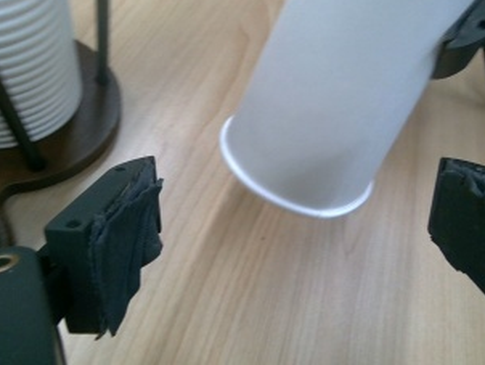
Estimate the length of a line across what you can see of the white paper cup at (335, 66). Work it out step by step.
Physical size ≈ 5.6 cm
Edge pixels: (273, 31), (412, 109)
Size in pixels = sqrt((412 - 273)^2 + (109 - 31)^2) = 159 px
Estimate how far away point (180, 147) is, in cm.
21.4
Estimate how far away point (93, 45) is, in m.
0.233
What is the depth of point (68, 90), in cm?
17.5
